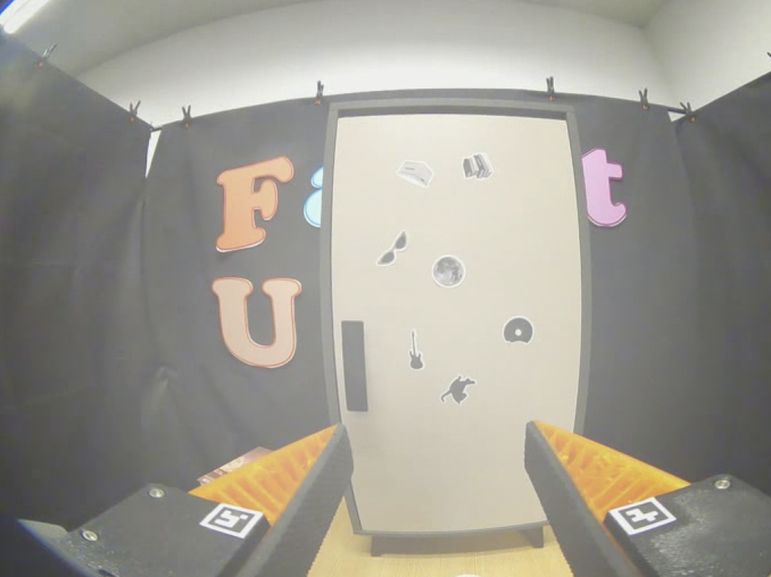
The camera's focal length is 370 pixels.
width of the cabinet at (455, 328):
14 inches
